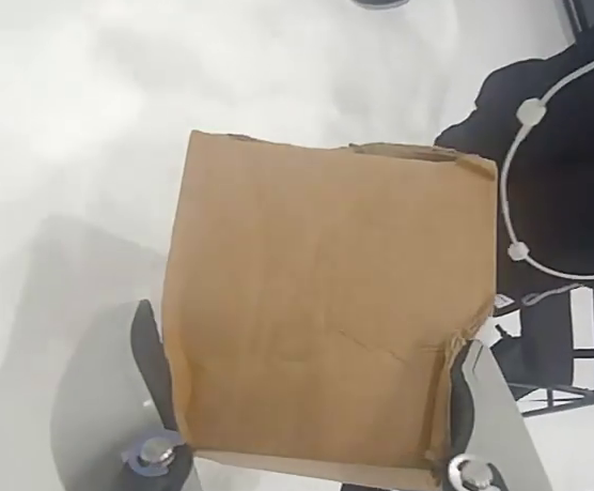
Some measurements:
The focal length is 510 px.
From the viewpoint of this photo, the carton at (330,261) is 5 inches away.
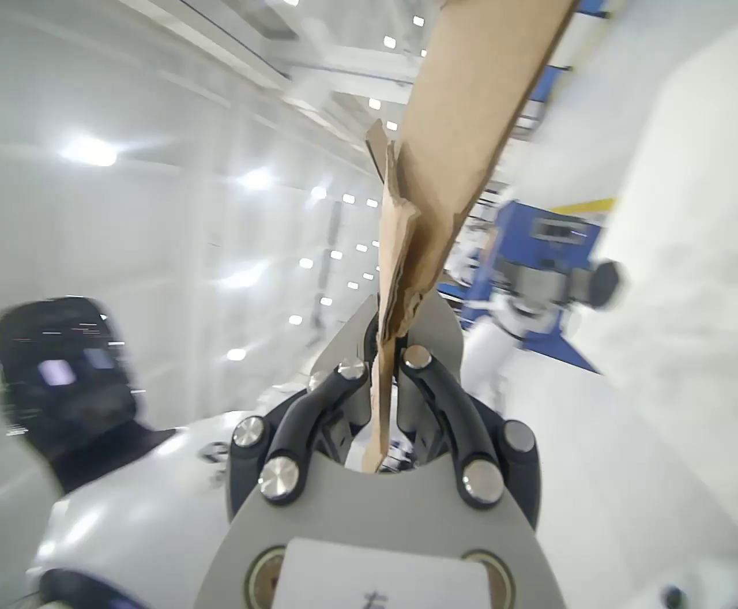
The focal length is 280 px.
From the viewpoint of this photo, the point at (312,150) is 188 inches away.
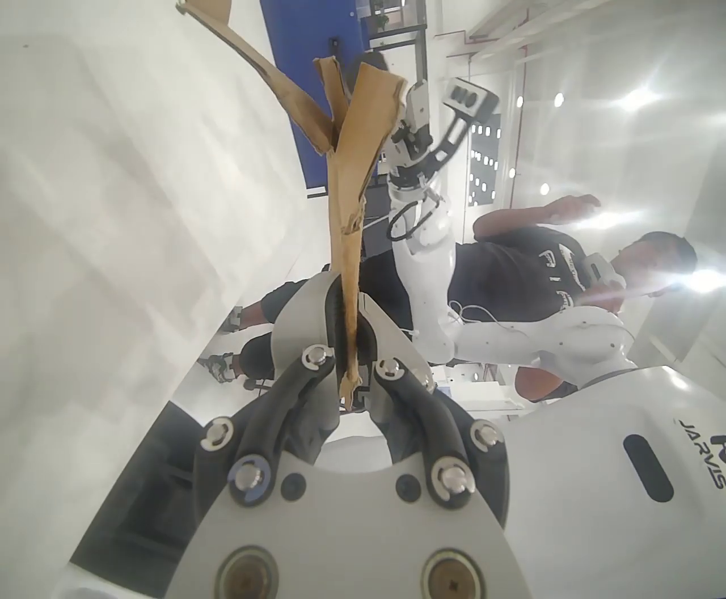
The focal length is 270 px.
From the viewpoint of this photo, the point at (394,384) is 3 inches away.
